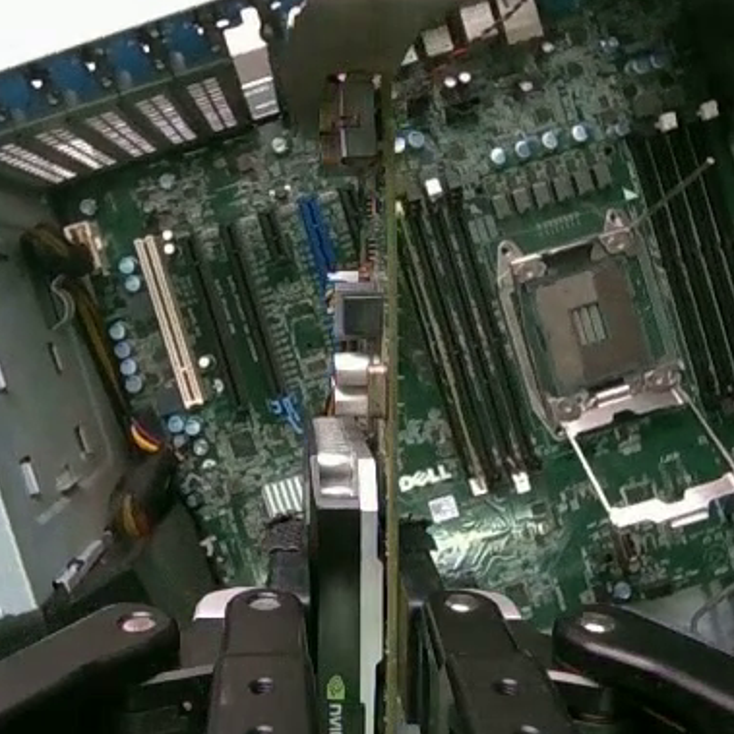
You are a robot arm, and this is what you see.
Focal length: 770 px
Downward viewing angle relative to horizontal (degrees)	83
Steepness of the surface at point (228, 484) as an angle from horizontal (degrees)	3
